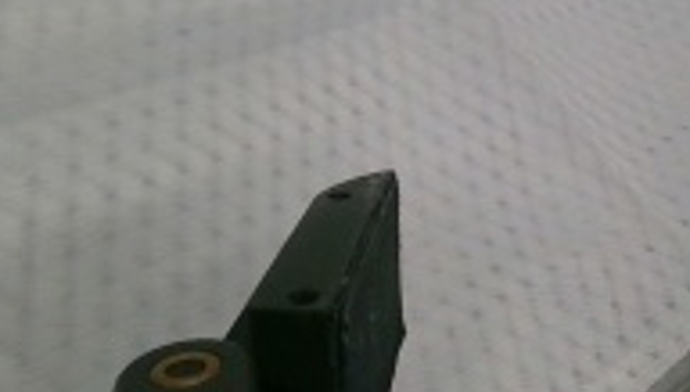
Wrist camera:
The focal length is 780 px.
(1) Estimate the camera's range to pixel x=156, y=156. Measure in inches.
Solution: Approximately 6.8 in.
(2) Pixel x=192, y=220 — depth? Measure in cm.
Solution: Close to 16.8 cm.
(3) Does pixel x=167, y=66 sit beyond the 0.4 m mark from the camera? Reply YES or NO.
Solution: NO
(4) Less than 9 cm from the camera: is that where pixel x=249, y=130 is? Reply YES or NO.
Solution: NO
